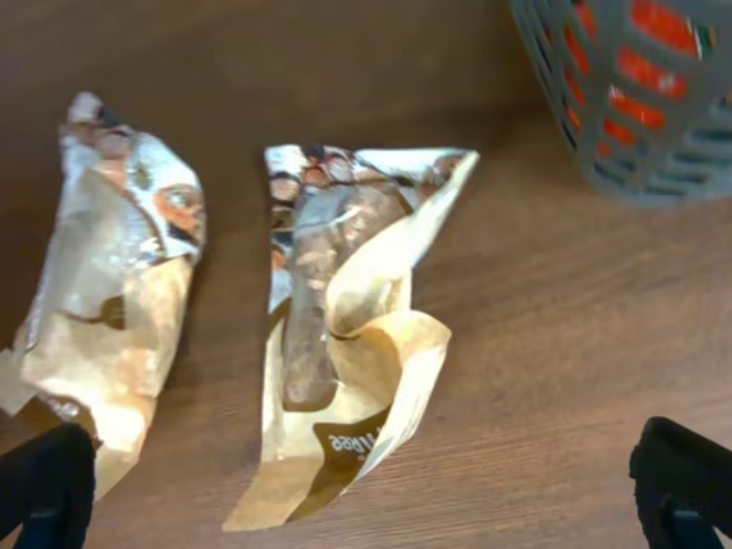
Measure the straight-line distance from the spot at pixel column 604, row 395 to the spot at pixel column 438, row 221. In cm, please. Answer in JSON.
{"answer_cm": 12.4}
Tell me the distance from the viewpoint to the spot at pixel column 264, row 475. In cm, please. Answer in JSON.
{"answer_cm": 27.6}
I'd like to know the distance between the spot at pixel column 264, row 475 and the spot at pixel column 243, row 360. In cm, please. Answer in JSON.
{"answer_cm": 6.9}
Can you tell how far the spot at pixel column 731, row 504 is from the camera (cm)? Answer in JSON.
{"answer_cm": 7.2}
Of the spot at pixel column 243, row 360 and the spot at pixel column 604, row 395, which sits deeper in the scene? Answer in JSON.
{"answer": "spot at pixel column 243, row 360"}
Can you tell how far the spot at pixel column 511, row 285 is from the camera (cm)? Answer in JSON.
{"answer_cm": 27.3}
